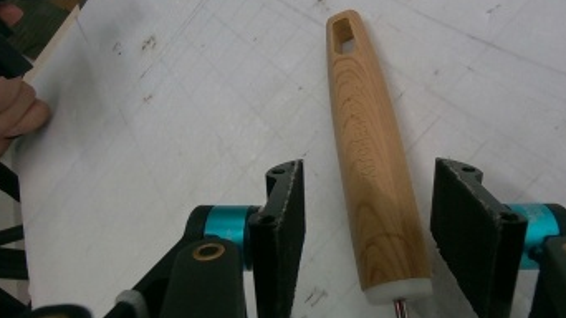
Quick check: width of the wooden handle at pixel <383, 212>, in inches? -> 0.9 inches
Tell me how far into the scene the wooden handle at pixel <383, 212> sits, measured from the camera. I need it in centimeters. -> 11.0 centimeters
